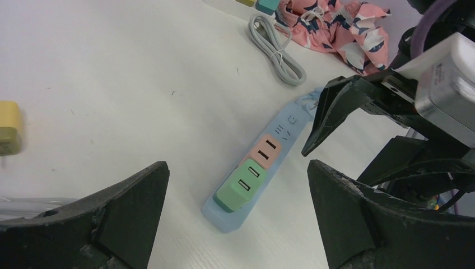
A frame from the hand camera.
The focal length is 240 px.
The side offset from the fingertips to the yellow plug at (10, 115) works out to 20 centimetres left.
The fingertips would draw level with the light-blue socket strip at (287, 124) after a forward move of 16 centimetres.
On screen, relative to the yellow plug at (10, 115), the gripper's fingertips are lower.
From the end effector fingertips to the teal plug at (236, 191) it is 7 centimetres.
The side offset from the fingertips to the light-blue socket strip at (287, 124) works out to 7 centimetres right.
